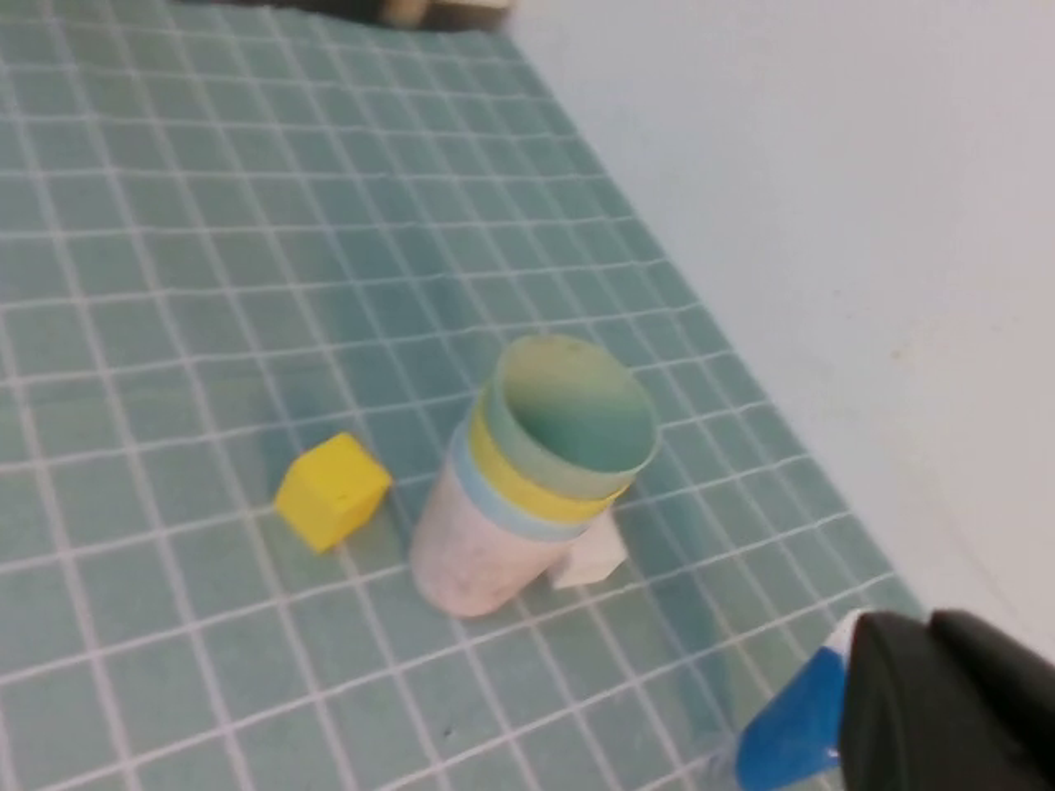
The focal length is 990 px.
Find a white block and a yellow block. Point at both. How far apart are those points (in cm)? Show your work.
White block: pixel (595, 556), depth ~ 51.5 cm
Yellow block: pixel (332, 490), depth ~ 45.2 cm
Offset across the image ~ 13.1 cm
Depth offset = 51.5 - 45.2 = 6.3 cm
Total distance = sqrt(offset across the image**2 + depth offset**2) = sqrt(13.1**2 + 6.3**2) = 14.5 cm
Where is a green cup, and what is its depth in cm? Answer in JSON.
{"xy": [569, 416], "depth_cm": 45.4}
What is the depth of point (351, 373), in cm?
54.7
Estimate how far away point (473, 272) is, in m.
0.649
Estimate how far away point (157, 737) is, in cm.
38.7
